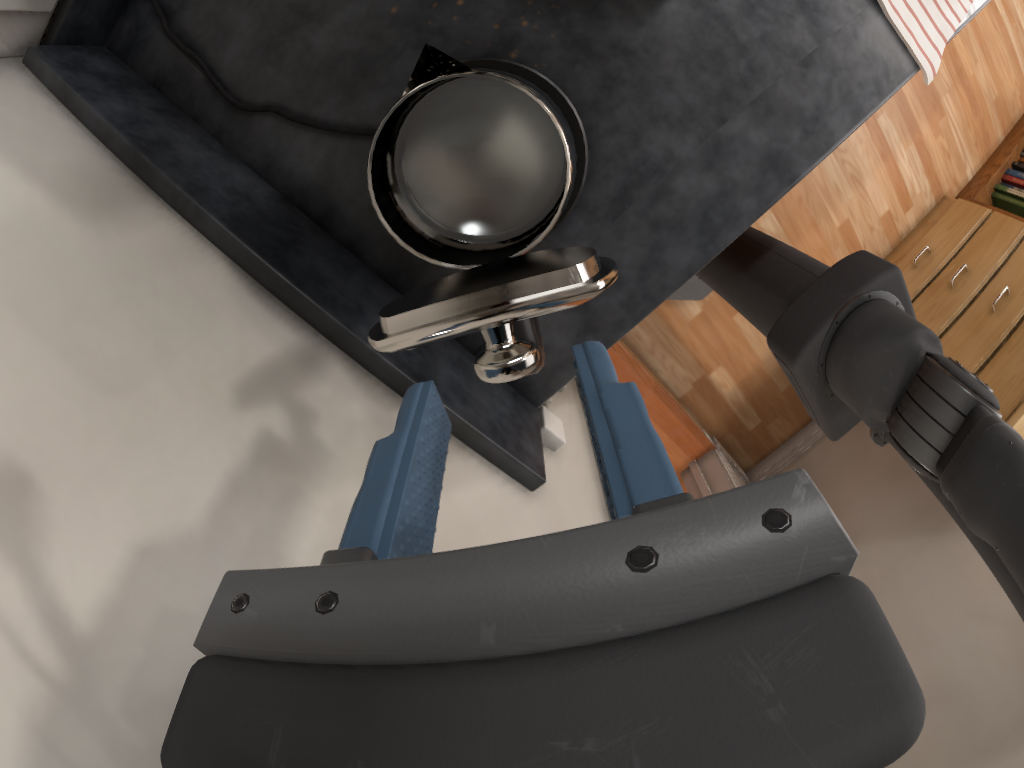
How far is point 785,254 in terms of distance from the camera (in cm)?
65.7

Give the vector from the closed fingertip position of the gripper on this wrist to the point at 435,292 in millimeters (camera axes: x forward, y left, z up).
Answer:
(9, 27, 35)

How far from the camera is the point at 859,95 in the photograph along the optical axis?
0.924 feet

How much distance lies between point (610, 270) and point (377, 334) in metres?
0.08

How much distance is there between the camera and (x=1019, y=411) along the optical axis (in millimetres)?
591

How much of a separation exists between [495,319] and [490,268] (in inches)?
2.04

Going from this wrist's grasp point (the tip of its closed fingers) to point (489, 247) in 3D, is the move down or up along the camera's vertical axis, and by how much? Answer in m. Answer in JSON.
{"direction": "up", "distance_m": 0.095}

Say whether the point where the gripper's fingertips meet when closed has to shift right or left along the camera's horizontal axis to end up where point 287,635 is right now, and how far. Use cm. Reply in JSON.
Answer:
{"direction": "left", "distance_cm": 3.5}

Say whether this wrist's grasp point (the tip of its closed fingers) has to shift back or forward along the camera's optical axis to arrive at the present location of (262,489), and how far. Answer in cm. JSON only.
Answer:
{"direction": "forward", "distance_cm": 3.2}

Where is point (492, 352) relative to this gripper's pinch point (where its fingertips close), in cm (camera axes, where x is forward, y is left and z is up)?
(0.4, 0.6, 1.2)

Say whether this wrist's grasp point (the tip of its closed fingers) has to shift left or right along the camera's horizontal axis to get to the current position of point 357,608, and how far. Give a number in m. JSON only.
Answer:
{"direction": "left", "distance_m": 0.023}

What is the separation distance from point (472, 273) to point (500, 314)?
5.3 cm

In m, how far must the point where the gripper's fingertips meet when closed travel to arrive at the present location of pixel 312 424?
0.14

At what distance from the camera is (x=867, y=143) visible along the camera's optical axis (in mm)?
1045

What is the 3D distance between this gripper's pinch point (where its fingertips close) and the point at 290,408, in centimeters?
14.6

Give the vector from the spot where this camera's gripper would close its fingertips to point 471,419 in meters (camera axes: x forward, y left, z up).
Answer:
(0.187, 0.029, -0.026)

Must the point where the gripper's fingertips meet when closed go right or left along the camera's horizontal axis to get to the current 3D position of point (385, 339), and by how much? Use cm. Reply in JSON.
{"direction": "left", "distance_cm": 3.9}

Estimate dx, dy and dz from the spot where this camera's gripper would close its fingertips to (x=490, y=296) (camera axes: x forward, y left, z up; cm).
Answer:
(-1.5, 0.6, 2.8)

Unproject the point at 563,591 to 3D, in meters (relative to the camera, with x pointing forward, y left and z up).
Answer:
(0.058, -0.007, -0.028)

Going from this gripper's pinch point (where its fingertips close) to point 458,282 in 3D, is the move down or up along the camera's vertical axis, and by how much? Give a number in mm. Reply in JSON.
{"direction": "up", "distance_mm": 40}
